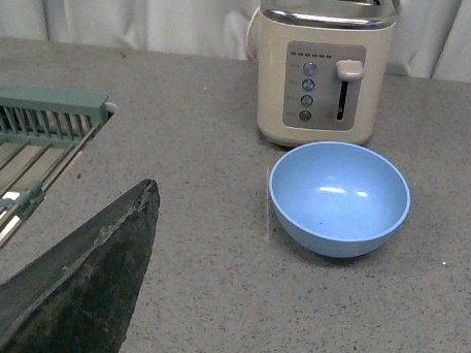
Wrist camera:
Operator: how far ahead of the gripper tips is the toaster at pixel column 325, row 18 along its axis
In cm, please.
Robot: 34.0 cm
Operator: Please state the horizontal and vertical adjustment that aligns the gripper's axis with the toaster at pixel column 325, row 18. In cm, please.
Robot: 2.9 cm to the right, 5.5 cm down
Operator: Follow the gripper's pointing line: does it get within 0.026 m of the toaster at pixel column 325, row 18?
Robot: no
